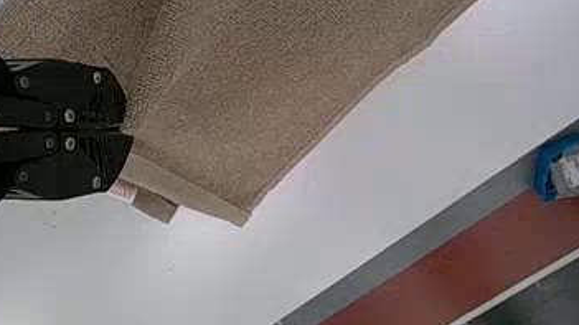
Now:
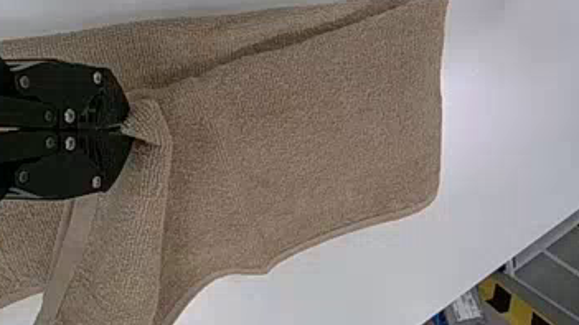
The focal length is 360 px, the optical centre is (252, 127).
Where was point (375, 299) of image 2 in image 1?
[533, 75]
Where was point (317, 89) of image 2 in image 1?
out of view
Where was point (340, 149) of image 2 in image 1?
out of view
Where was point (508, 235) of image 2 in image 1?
out of view
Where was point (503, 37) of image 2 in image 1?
out of view
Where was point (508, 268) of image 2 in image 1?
out of view
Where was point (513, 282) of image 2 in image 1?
out of view
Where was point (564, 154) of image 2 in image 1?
out of view
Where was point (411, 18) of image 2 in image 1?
out of view
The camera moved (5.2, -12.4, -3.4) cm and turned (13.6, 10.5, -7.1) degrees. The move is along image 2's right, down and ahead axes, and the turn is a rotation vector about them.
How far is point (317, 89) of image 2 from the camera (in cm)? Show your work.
Same point in image 1: out of view, so can't triangulate
Estimated depth ≈ 26.1 cm
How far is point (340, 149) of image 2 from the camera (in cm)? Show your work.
Same point in image 1: out of view, so can't triangulate
Estimated depth ≈ 28.4 cm
